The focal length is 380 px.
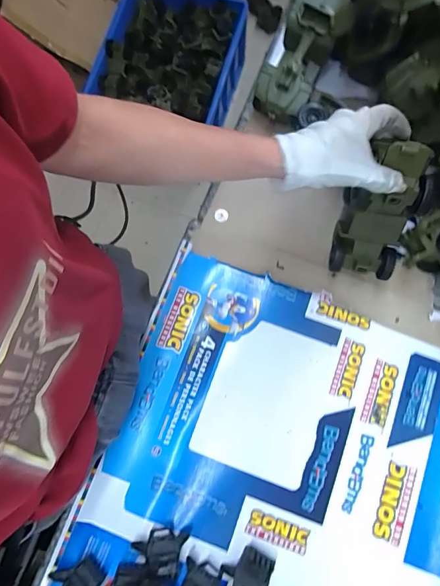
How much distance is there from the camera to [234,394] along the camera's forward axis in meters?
0.520

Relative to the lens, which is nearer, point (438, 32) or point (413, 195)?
point (413, 195)

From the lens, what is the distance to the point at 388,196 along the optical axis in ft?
1.336

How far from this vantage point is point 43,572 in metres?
0.483

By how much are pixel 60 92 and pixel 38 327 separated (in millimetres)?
185

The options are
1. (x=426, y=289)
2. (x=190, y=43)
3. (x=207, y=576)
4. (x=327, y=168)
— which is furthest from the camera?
(x=190, y=43)

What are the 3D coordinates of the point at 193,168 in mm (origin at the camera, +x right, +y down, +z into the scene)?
(-26, -124, 378)

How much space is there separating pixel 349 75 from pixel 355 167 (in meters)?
0.333

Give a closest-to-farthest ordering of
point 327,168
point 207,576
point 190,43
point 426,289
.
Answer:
point 327,168 < point 207,576 < point 426,289 < point 190,43

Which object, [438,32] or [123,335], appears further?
[438,32]

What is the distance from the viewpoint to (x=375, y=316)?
0.529 m

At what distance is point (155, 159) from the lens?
14.42 inches

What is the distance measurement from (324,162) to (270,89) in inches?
9.38

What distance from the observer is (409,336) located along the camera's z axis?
52.4 cm

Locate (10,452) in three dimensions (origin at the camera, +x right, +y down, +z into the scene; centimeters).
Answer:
(-12.8, 9.8, 23.9)

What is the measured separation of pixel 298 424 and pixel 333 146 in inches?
13.73

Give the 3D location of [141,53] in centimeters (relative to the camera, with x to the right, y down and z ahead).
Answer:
(-25.4, -78.1, 124.1)

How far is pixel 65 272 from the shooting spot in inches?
10.04

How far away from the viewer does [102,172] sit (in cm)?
36.9

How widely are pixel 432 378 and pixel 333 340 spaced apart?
0.142 meters

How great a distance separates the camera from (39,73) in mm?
271

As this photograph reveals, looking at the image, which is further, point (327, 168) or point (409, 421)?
point (409, 421)

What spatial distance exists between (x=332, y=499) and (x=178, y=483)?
0.199m
